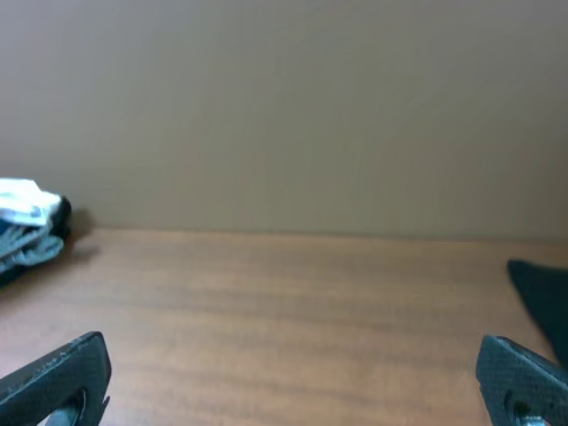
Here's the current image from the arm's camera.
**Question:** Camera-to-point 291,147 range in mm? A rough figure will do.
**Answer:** 604mm

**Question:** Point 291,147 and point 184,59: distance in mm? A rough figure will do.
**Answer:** 208mm

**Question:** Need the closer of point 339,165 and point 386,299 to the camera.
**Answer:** point 386,299

